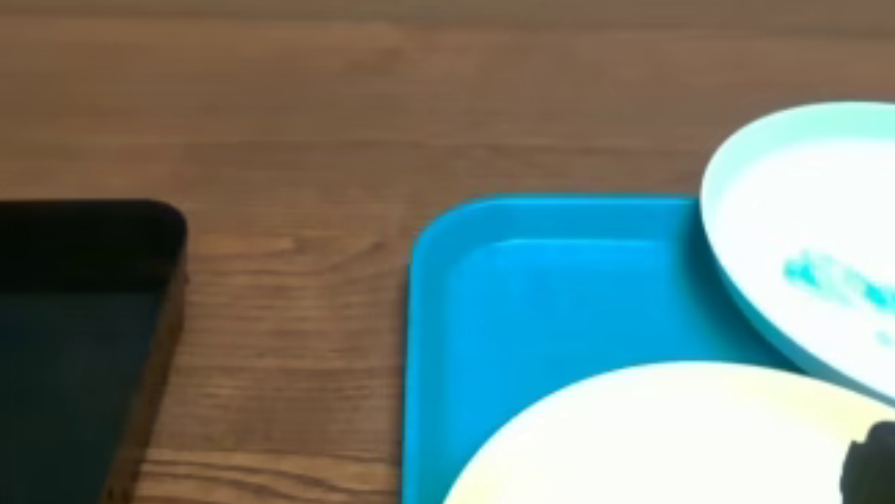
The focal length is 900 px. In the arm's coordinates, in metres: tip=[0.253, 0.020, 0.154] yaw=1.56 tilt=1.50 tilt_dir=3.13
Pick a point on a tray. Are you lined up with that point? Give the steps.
Tray: at (563, 282)
Spot straight below the gripper: below the picture
Offset right in the picture ≈ 0.063 m
Offset up in the picture ≈ 0.226 m
Picture right, in the arm's axes = (cos(yaw), sin(yaw)) = (cos(1.56), sin(1.56)) = (0.011, 1.000)
Picture up, in the arm's axes = (-sin(yaw), cos(yaw)) = (-1.000, 0.011)
Move = offset right * picture right + offset up * picture up = 0.063 * (0.011, 1.000) + 0.226 * (-1.000, 0.011) = (-0.225, 0.065) m
Target = tip + move = (0.253, 0.020) + (-0.225, 0.065) = (0.028, 0.085) m
Distance to move = sqrt((-0.225)^2 + 0.065^2) = 0.234 m
Lined up (within 0.02 m)? 0.234 >= 0.02, so no
